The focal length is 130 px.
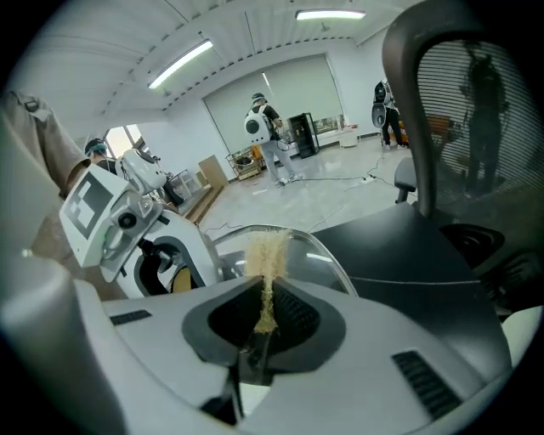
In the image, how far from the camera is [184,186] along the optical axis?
326.0 cm

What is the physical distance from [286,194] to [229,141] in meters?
2.701

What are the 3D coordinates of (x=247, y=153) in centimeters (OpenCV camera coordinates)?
(-59.3, -159.3, 311.5)

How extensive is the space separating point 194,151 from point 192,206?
1.870m

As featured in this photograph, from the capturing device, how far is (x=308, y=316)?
64mm

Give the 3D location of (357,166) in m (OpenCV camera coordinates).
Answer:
(1.459, -0.819, 1.844)

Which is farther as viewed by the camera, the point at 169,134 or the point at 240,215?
the point at 169,134

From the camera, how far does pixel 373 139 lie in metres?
2.570

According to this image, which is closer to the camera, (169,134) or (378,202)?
(378,202)

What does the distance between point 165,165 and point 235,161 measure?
268.5cm

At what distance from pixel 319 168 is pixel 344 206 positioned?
49.96 inches

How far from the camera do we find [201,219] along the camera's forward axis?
8.011ft

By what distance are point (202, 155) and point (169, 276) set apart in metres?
3.370

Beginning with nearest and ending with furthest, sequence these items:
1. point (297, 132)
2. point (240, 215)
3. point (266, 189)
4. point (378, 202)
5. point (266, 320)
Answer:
point (266, 320) → point (378, 202) → point (240, 215) → point (266, 189) → point (297, 132)

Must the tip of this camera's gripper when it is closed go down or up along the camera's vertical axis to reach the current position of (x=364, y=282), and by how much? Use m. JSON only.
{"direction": "down", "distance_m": 0.023}

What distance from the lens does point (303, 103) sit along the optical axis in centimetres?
269.7

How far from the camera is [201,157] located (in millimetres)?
3420

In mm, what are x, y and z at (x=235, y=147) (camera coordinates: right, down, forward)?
(-1020, -1976, 3445)

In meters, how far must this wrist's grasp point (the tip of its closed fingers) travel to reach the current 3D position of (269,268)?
0.008

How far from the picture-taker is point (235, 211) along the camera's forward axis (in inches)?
84.76

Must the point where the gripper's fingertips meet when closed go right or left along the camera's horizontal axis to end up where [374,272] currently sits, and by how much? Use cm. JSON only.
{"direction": "right", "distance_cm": 12.7}

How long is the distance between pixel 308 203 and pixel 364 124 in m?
3.364

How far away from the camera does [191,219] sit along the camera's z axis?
7.846 ft

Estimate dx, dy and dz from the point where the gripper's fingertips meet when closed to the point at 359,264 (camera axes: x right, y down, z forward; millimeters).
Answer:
(115, 8, 25)

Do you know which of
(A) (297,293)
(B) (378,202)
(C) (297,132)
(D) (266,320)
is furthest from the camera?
(C) (297,132)

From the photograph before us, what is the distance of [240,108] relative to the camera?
2.814m

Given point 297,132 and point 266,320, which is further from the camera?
point 297,132
